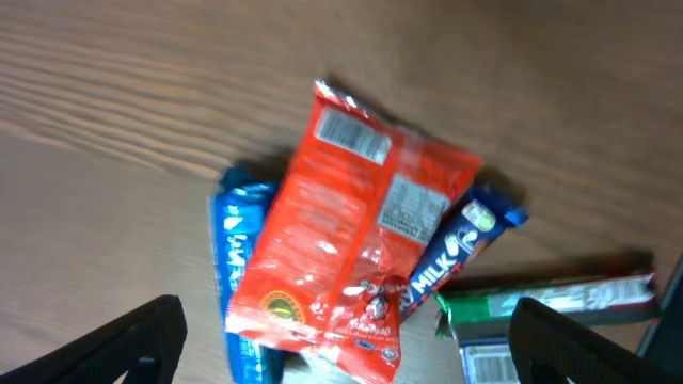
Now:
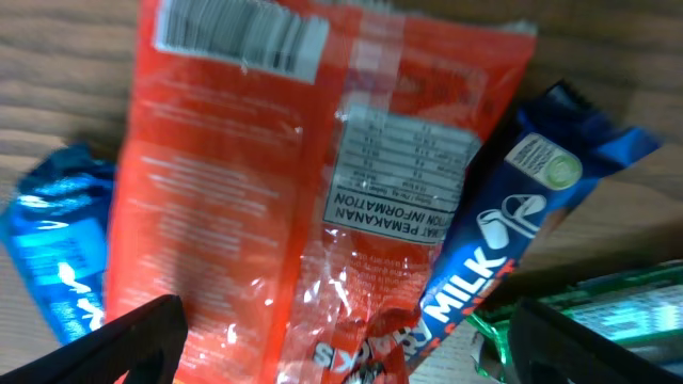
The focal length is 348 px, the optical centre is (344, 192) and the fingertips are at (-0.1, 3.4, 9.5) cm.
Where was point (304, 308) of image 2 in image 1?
[359, 261]
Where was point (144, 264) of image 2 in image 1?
[286, 231]
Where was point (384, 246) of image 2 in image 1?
[400, 240]
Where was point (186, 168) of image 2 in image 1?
[318, 190]
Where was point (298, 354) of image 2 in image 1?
[352, 283]
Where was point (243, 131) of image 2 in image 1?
[348, 179]
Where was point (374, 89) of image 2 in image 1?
[406, 171]
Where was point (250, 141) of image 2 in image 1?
[350, 183]
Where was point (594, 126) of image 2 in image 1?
[503, 204]
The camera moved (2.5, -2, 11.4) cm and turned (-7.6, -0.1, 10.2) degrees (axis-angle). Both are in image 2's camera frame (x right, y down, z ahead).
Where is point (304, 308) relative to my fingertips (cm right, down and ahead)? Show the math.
Match in image 1: (359, 261)
Lens distortion: small
With the camera's turn undone = (359, 261) rotated by (7.6, 0.1, -10.2) degrees = (367, 211)
Parallax in y = 211 - 308 = -97 px
Pixels from centre = 211 - 192 = 19 px
Depth = (focal length × move down - pixels from centre × move ahead) / parallax = (348 × (-2) - 19 × 11.4) / (-97) = (-696 - 216.6) / (-97) = -912.6 / (-97) = 9.4 cm
Right of the camera = (x - centre x) × depth / focal length = (304 - 344) × 9.4 / 348 = -1.1 cm
Down from the camera = (y - centre y) × depth / focal length = (308 - 192) × 9.4 / 348 = 3.1 cm
From the fingertips = (right, down, depth) - fingertips = (-1.1, 3.1, 9.4) - (-0.1, 3.4, 9.5) = (-1.0, -0.3, -0.1) cm
Would closing now pinch that exact spot? yes
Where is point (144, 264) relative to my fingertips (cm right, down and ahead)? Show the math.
Match in image 1: (286, 231)
Lens distortion: small
With the camera's turn undone = (286, 231) rotated by (7.6, 0.1, -10.2) degrees = (291, 194)
Parallax in x = 291 - 144 = 147 px
Pixels from centre = 291 - 344 = -53 px
Depth = (focal length × move right - pixels from centre × move ahead) / parallax = (348 × 2.5 - (-53) × 11.4) / 147 = (870 - (-604.2)) / 147 = 1474.2 / 147 = 10.0 cm
Right of the camera = (x - centre x) × depth / focal length = (144 - 344) × 10.0 / 348 = -5.7 cm
Down from the camera = (y - centre y) × depth / focal length = (264 - 192) × 10.0 / 348 = 2.1 cm
From the fingertips = (right, down, depth) - fingertips = (-5.7, 2.1, 10.0) - (-0.1, 3.4, 9.5) = (-5.6, -1.3, 0.5) cm
Would closing now pinch that exact spot? no
